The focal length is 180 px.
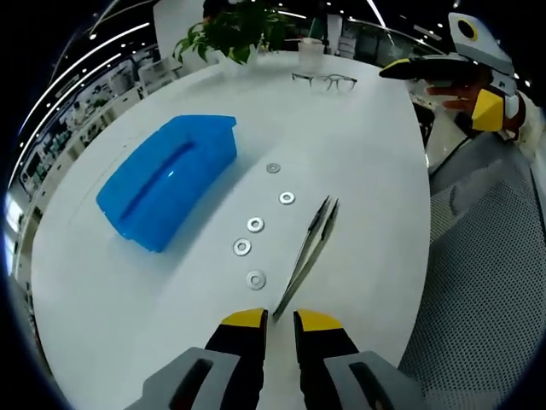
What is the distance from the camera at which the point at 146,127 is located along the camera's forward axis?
0.998 ft

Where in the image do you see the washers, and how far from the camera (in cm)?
(254, 224), 16.6 cm

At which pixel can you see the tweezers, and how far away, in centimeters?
(316, 220), 16.6 centimeters

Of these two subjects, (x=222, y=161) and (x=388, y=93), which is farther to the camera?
(x=388, y=93)

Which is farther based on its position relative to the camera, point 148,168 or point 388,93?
point 388,93

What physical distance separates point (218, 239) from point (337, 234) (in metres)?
0.109

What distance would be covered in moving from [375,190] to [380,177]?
2.8 cm

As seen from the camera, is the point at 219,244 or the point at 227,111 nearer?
the point at 219,244

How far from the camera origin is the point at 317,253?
151 millimetres

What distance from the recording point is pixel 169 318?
11.9 centimetres

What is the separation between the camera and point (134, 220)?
106 mm

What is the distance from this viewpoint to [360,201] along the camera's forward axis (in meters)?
0.179

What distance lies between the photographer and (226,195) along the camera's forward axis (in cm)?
18.4

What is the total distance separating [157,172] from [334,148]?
25.1cm

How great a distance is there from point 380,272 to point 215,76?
0.802 meters

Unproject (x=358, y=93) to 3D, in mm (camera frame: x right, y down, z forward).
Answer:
(203, -350, 367)

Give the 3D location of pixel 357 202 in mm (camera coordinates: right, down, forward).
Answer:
(78, -21, 178)

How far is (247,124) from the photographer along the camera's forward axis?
259 millimetres

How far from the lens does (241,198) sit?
18.1 centimetres
